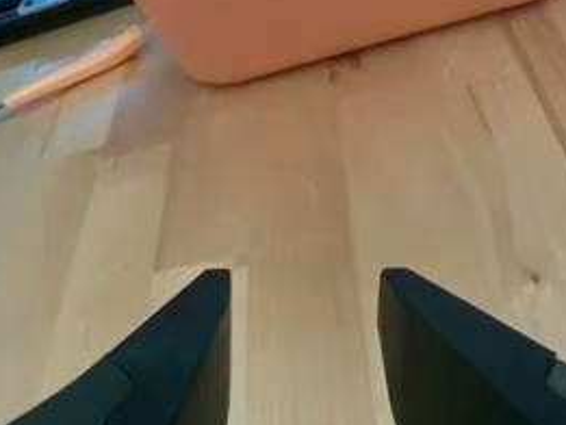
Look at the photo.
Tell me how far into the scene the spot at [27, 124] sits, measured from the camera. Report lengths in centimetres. It's about 46 cm away.
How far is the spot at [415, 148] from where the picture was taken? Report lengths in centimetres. Approximately 33 cm.
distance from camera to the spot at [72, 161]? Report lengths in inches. 16 in, roughly.
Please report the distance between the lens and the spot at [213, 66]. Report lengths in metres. Approximately 0.40 m.
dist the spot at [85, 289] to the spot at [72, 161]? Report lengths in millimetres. Close to 112 mm.
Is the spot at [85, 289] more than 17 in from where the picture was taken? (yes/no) no
